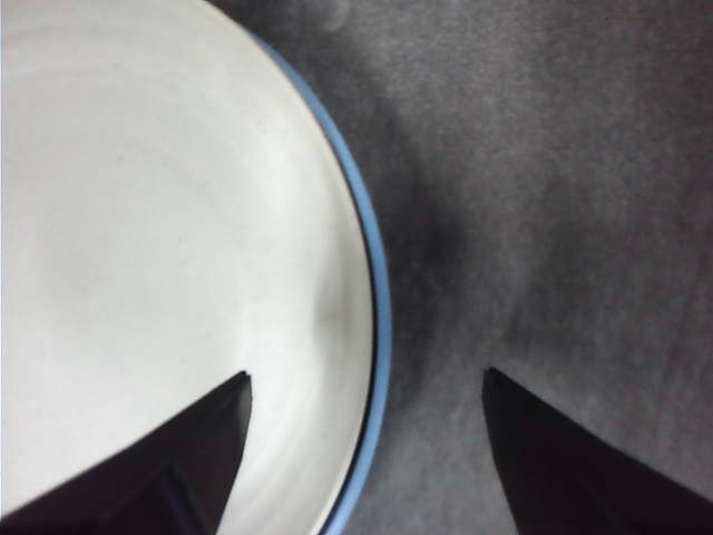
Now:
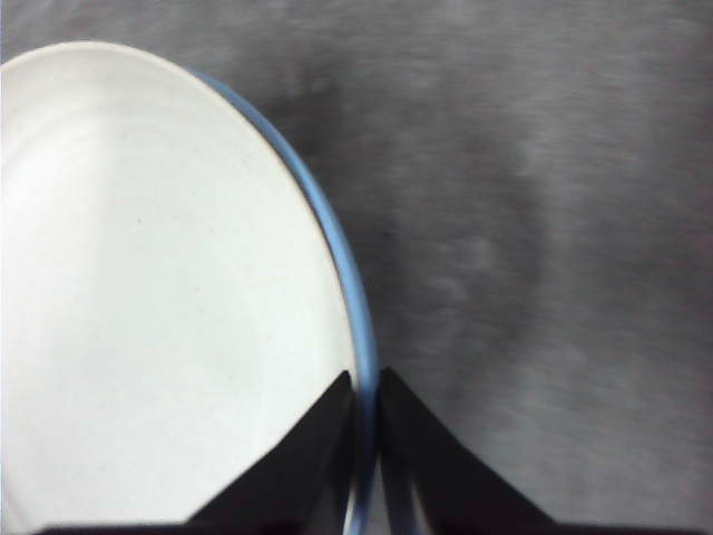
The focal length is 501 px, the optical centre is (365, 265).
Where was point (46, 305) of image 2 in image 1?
out of view
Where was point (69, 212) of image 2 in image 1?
out of view
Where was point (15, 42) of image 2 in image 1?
out of view
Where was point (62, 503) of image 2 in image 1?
out of view
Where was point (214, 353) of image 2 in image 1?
out of view
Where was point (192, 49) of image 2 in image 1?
out of view
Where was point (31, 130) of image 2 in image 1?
out of view
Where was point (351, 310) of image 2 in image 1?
moved
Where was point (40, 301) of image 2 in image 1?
out of view
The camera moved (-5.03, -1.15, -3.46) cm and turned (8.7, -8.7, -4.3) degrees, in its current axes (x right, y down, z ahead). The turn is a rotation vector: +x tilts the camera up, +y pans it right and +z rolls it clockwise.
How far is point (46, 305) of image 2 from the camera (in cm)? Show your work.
In image 1: out of view, so can't triangulate
Depth ≈ 17.7 cm
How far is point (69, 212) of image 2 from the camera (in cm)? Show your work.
In image 1: out of view, so can't triangulate
Depth ≈ 17.2 cm
